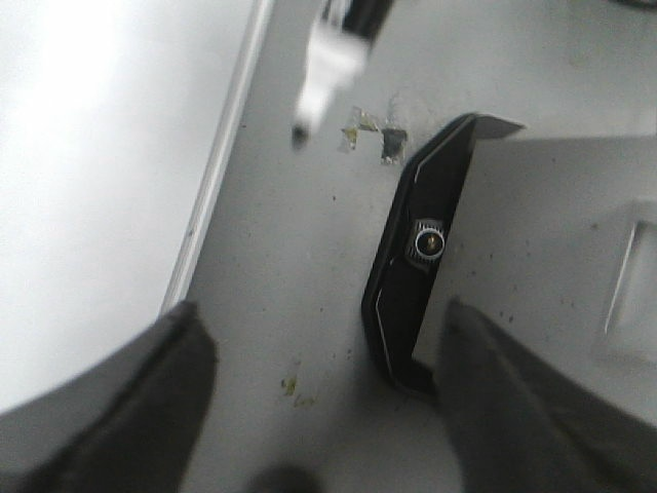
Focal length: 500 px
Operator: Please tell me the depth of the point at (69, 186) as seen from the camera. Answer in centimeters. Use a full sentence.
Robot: The camera sees the point at (69, 186) at a depth of 28.8 cm.
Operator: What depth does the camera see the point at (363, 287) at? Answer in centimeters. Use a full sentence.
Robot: Looking through the camera, the point at (363, 287) is about 103.4 cm away.
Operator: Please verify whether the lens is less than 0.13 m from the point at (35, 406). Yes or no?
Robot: Yes
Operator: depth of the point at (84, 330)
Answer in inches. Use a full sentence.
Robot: From where the picture was taken, the point at (84, 330) is about 12.5 in away.
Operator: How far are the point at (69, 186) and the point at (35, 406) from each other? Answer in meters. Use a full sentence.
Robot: Going straight from the point at (69, 186) to the point at (35, 406) covers 0.244 m.
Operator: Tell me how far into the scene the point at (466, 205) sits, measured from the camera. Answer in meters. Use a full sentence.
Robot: The depth of the point at (466, 205) is 0.836 m.
